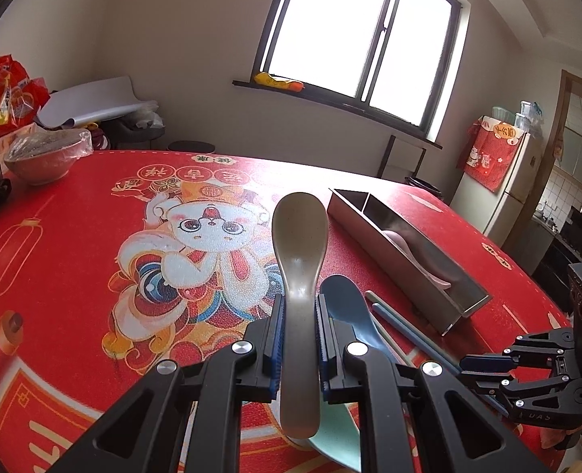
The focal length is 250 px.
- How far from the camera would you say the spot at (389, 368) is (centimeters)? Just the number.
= 7
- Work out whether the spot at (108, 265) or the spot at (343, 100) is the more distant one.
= spot at (343, 100)
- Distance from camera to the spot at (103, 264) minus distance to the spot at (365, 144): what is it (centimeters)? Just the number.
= -124
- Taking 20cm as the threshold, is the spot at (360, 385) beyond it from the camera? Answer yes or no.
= No
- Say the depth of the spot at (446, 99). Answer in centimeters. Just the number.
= 141
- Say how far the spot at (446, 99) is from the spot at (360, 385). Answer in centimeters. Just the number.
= 209
